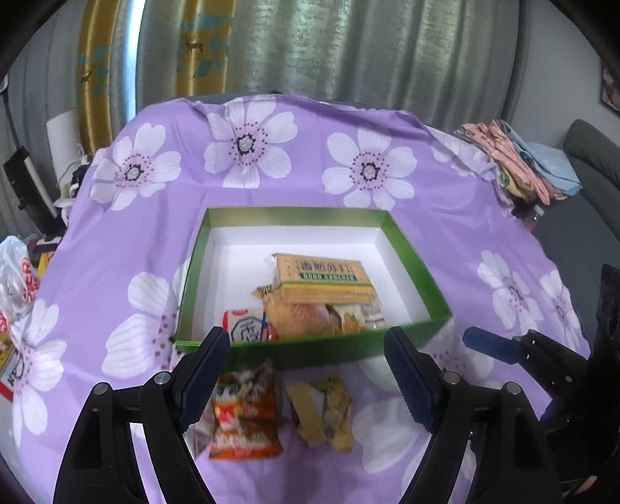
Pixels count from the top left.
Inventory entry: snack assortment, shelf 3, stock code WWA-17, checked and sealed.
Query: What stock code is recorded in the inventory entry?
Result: WWA-17
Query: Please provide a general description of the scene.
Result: A surface covered with a floral cloth holds an open box containing several packaged snacks, with two more packages lying in front of it. Dark robotic arms or grippers extend into view from the bottom and the right. Curtains hang in the background, and folded fabrics rest near a dark padded seat on the right.
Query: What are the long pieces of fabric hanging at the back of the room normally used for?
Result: Covering a window
Query: I need the actual distance from the orange-red snack bag at pixel column 243, row 415 to the point at pixel column 310, row 186, not the on-screen one. (Unit: m) Answer in JSON.
Result: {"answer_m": 0.480}
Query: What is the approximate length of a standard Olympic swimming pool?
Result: A standard Olympic swimming pool is 50 metres long.
Query: Checking: how far is the yellow-brown snack pack at pixel column 323, row 411 from my camera right now? (Unit: m) Answer in JSON.
Result: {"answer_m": 0.166}
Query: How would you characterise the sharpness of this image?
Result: The image is somewhat soft, with fine details and small print appearing slightly blurred.
